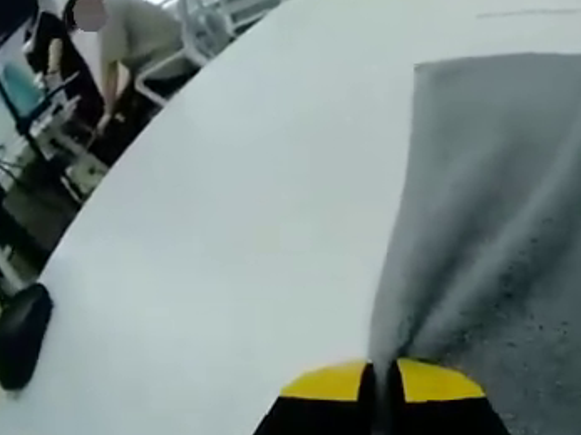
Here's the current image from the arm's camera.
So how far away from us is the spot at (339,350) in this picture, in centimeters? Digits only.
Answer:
13.6
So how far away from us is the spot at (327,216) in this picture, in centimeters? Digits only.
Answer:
19.5
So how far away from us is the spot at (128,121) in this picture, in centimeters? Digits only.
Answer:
163.3
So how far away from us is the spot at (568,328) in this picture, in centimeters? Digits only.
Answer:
9.5
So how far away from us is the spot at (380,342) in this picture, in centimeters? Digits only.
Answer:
12.6
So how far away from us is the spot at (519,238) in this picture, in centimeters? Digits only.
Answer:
12.5
